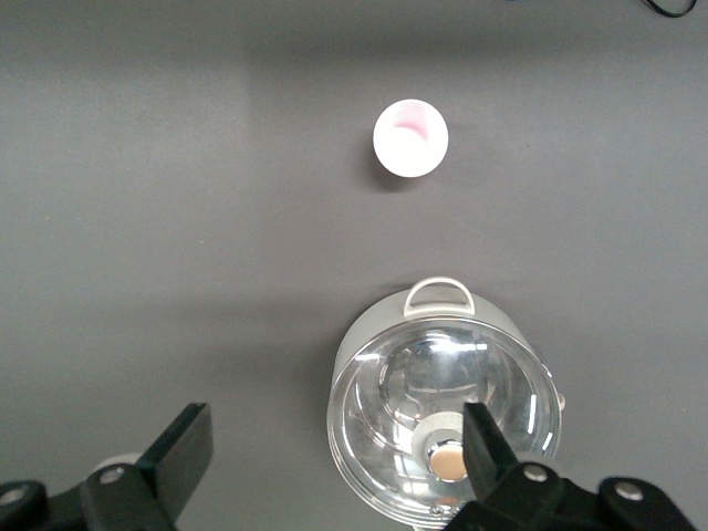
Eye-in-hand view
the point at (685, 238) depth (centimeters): 52.4
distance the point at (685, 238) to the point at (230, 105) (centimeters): 58.3
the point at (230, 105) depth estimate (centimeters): 51.8
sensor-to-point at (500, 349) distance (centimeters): 48.0
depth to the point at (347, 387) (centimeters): 45.1
